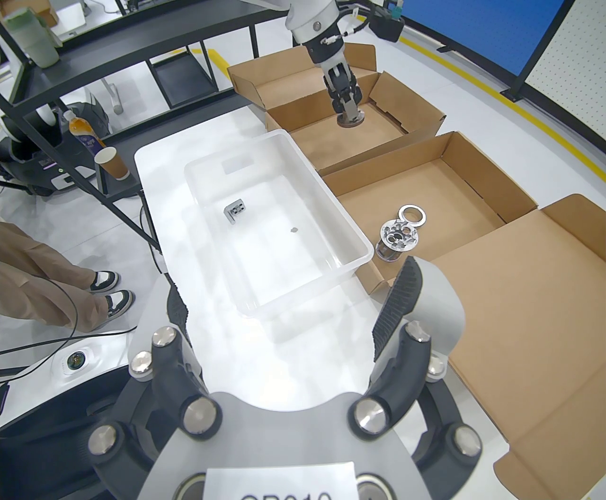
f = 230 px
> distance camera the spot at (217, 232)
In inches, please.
About 16.9 inches.
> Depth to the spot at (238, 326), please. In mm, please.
Maybe 355 millimeters.
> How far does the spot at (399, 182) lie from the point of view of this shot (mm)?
Approximately 478 millimeters.
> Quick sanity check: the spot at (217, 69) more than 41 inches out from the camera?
yes
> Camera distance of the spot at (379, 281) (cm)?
Roughly 31.2 centimeters.
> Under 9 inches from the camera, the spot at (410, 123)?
no
